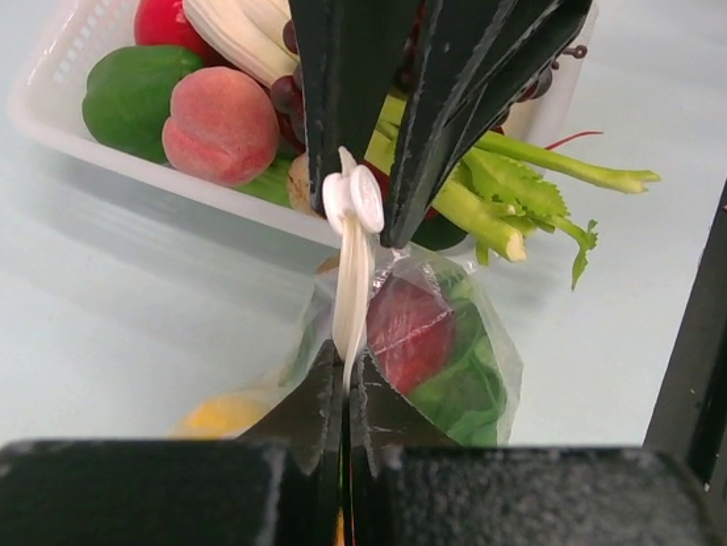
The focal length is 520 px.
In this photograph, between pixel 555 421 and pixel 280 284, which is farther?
pixel 280 284

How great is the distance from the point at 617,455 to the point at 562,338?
35.7 cm

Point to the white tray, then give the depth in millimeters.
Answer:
(55, 115), 363 millimeters

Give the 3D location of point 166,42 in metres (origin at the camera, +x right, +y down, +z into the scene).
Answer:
(-0.144, -0.169, 0.379)

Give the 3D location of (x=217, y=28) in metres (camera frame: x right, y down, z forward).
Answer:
(-0.094, -0.159, 0.337)

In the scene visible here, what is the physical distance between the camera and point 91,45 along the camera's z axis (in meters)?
0.384

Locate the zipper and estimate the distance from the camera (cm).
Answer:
(349,288), 12.8 cm

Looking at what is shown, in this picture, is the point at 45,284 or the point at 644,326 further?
the point at 45,284

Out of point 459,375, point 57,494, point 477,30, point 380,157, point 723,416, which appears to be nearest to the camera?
point 57,494

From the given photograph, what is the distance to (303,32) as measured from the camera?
0.118 meters

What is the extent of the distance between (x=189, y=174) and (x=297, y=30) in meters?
0.229

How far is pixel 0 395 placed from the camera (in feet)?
1.282

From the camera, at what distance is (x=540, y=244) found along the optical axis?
15.50 inches

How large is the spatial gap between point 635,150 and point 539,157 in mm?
186

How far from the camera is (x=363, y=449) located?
0.255 feet

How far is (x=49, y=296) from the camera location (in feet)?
1.362

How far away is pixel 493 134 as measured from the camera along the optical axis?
0.941 ft

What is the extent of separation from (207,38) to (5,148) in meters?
0.255

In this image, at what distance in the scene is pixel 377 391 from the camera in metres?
0.107
